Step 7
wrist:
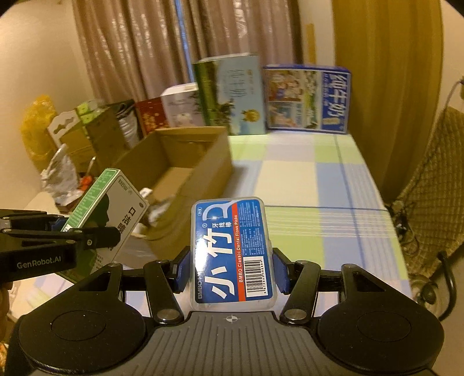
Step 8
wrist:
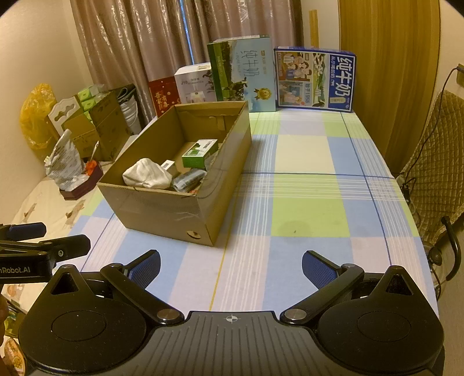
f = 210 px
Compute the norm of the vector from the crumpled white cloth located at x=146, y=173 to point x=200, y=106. 0.246 metres
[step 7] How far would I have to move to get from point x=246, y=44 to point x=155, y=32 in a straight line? 0.709 metres
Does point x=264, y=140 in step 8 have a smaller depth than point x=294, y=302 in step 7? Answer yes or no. no
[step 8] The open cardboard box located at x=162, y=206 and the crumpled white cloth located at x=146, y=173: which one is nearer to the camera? the open cardboard box
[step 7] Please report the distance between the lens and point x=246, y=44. 1.184 metres
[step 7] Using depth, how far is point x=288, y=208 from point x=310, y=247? 0.107 metres
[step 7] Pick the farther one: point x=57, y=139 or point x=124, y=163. point x=57, y=139
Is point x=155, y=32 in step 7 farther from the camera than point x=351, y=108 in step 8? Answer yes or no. yes
